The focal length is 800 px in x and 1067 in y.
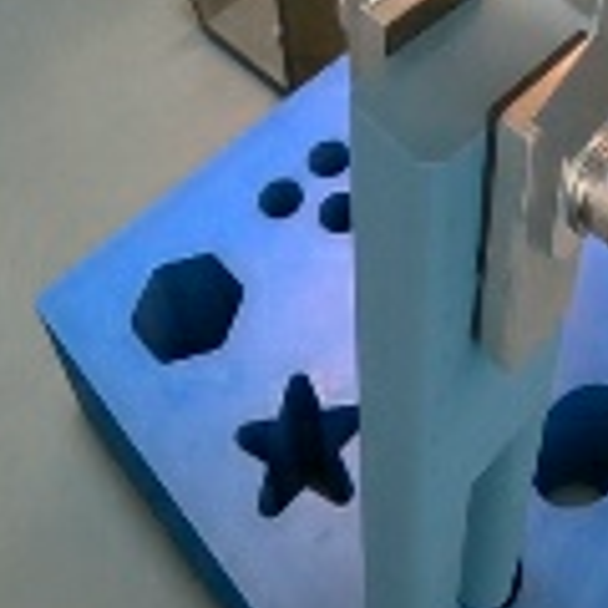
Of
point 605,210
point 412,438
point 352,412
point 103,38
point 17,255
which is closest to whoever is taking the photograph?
point 605,210

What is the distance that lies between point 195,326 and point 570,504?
166 mm

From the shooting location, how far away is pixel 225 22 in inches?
19.22

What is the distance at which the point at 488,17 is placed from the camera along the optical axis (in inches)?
5.10

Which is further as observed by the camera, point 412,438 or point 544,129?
point 412,438

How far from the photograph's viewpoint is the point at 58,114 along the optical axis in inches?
18.42

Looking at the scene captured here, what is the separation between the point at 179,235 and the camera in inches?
13.26

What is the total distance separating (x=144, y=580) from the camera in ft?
1.023

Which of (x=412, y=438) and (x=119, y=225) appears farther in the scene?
(x=119, y=225)

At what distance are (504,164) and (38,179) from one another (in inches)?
14.49

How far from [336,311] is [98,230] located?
0.529 ft

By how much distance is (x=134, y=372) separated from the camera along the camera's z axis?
0.301 metres

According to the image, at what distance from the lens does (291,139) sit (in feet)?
1.180

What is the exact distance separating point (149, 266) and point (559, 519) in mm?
177

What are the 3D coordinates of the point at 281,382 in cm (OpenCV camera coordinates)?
(-0.8, 2.2, 29.0)

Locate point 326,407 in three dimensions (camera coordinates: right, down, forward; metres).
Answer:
(0.009, 0.028, 0.282)

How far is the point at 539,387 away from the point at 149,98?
340mm

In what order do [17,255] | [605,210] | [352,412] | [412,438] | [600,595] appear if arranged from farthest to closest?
[17,255]
[352,412]
[600,595]
[412,438]
[605,210]

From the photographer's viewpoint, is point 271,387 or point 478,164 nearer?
point 478,164

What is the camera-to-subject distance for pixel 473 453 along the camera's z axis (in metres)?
0.162

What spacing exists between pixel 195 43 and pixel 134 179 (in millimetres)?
91

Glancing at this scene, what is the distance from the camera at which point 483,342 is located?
135 millimetres

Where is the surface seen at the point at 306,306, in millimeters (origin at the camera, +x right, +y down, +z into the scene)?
(2, 1, 308)
